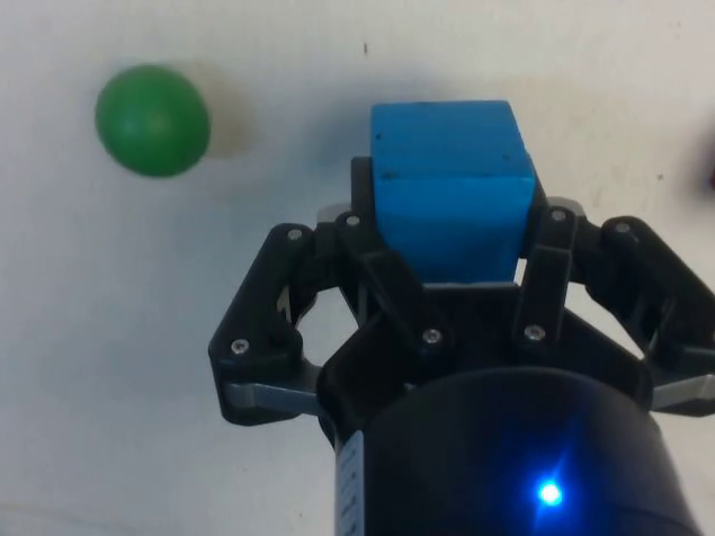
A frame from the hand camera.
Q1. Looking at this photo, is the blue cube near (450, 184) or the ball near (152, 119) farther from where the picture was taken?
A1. The ball

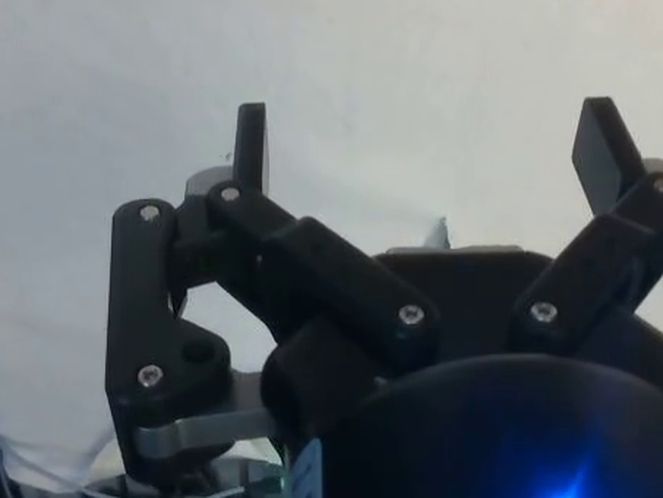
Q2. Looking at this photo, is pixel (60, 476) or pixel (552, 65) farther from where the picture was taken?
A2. Pixel (60, 476)

